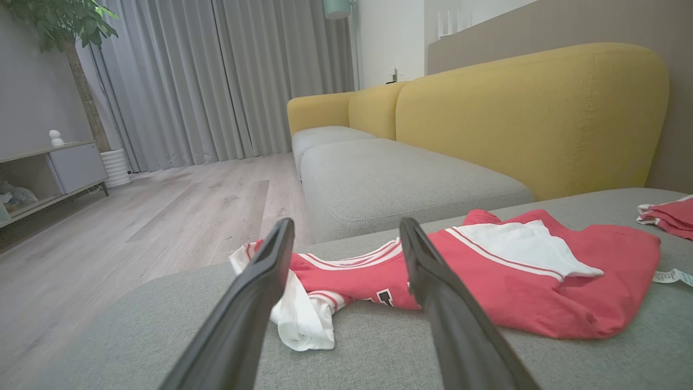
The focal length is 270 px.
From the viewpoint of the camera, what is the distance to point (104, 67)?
9.111ft

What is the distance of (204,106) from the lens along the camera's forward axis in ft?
10.364

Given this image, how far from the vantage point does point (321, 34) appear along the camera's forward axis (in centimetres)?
320.1

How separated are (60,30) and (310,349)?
11.449ft

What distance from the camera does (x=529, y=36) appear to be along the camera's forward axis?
3.303ft

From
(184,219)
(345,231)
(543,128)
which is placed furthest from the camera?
(184,219)

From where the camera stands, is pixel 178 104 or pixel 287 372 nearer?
pixel 287 372

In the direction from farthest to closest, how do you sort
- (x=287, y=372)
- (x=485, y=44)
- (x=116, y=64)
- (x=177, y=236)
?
(x=116, y=64), (x=177, y=236), (x=485, y=44), (x=287, y=372)

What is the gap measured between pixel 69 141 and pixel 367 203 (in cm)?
314.5

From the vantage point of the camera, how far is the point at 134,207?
1.938 m

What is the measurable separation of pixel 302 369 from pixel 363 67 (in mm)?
3266

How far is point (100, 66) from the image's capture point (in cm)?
276.7

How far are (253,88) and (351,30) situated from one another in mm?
1395

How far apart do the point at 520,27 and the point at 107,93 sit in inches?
153.71

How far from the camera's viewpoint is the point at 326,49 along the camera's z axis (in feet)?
10.720

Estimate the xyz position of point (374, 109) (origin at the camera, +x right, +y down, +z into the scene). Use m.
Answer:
(0.199, -0.694, 1.882)

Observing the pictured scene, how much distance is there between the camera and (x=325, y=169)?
0.986 metres

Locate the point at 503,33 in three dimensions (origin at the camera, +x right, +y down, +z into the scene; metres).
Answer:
(0.684, -0.758, 1.125)

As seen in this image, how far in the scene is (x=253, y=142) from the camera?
3424 millimetres

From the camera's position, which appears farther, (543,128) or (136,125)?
(136,125)

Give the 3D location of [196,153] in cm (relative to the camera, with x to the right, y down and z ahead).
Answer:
(-189.9, -66.8, 330.9)

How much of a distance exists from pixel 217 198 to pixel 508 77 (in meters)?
1.889
